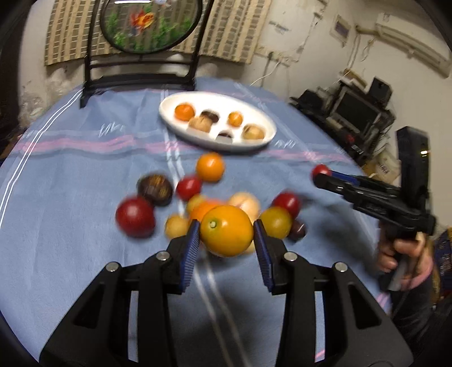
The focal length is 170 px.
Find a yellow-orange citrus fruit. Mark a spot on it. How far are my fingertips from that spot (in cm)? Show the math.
Where the fingertips would meet: at (225, 224), depth ≈ 13.1 cm
Yellow-orange citrus fruit: at (226, 230), depth ≈ 10.4 cm
Forward = object depth − fingertip depth = 10.4 − 13.1 = -2.7 cm
Right of the fingertips ≈ 0.1 cm
Down from the fingertips ≈ -0.3 cm
Total distance = √(forward² + right² + down²) = √((-2.7)² + 0.1² + (-0.3)²) = 2.7 cm
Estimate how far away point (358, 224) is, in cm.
25.2
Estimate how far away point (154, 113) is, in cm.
33.9
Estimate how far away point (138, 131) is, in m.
0.284
